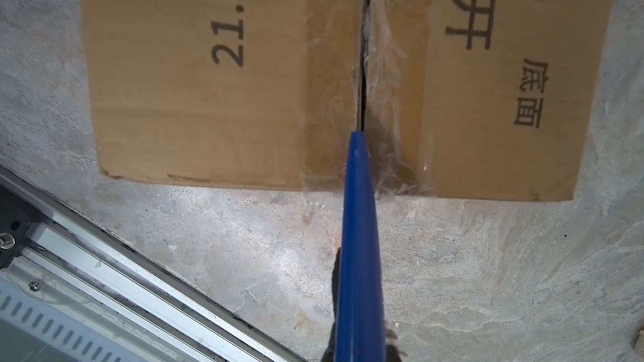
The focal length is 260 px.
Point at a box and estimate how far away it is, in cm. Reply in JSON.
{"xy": [485, 30], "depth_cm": 11.2}
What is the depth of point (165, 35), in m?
0.106
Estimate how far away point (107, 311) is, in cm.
29.4
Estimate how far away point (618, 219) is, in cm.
34.6
